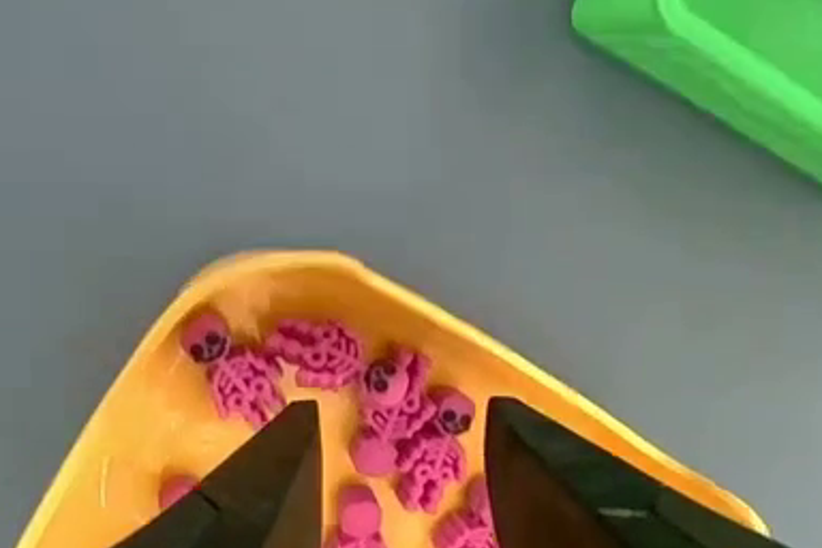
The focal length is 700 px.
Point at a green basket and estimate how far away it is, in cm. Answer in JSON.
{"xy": [793, 46], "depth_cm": 18.5}
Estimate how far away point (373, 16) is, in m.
0.161
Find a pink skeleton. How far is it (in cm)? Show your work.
Pixel: (317, 345)
Edge pixels: (270, 351), (359, 357)
Span in the image = sqrt((359 - 270)^2 + (357 - 351)^2) = 89 px
Actual span ≈ 2.2 cm
Distance = focal length * actual span / span in the image = 700 * 2.2 / 89 = 17.3 cm
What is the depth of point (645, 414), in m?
0.209
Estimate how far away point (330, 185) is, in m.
0.169
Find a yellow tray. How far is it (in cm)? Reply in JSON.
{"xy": [155, 433], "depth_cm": 17.1}
